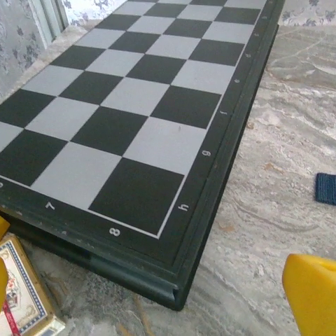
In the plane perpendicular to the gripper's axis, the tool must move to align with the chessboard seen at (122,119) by 1.4 cm left and 2.0 cm up.
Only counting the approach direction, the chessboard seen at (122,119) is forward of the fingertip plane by 11.7 cm.
